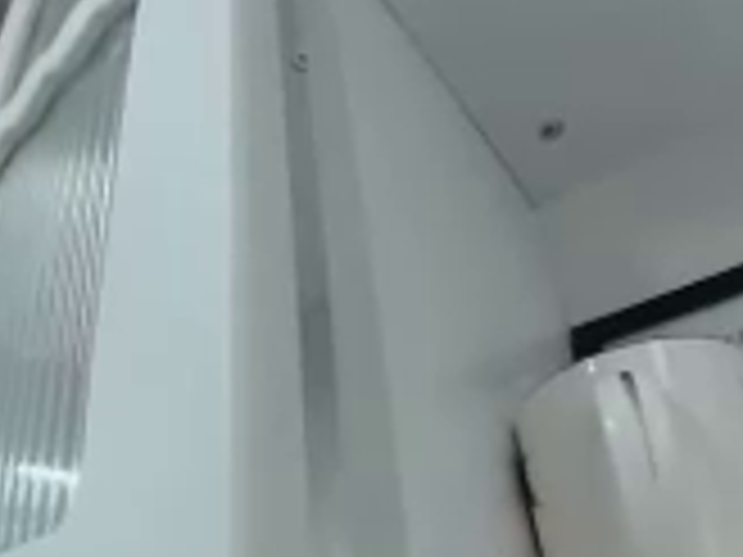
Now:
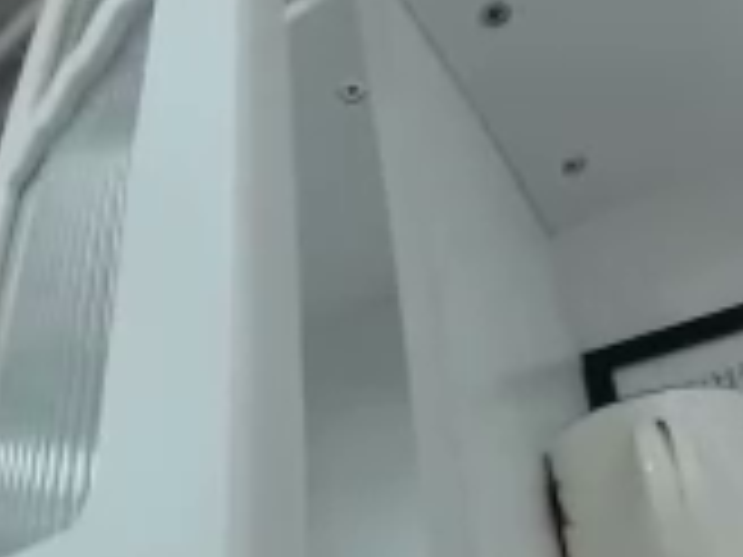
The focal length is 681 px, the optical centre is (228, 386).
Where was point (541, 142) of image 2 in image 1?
[512, 106]
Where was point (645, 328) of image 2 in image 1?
[637, 297]
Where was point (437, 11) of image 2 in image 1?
out of view
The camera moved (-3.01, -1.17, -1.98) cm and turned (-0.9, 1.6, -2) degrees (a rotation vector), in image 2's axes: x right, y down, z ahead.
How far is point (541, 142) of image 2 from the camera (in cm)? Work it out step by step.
Same point in image 1: (512, 106)
Lens distortion: too large to triangulate
Depth by eye ≈ 36.8 cm
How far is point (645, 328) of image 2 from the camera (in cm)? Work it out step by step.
Same point in image 1: (637, 297)
Lens distortion: too large to triangulate
Depth by eye ≈ 36.9 cm
